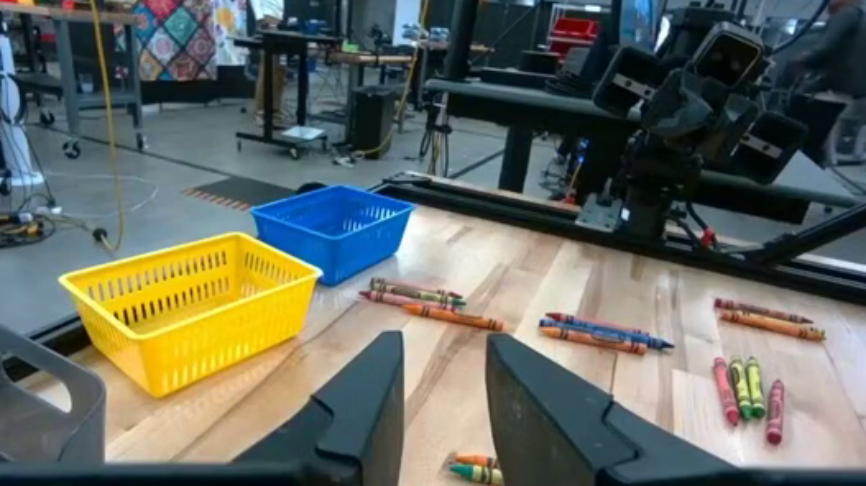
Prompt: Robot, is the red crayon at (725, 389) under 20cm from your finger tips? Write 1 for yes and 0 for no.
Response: 0

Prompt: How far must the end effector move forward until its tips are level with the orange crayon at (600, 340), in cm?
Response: 32.0cm.

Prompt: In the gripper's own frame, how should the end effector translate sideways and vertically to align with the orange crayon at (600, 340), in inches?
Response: Right 6.5in, then down 6.6in.

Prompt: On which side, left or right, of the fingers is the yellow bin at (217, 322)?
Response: Left.

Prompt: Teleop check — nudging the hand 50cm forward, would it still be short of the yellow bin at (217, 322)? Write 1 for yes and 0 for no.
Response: 0

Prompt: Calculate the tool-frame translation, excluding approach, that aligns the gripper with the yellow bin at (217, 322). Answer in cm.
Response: Left 13.0cm, then down 10.1cm.

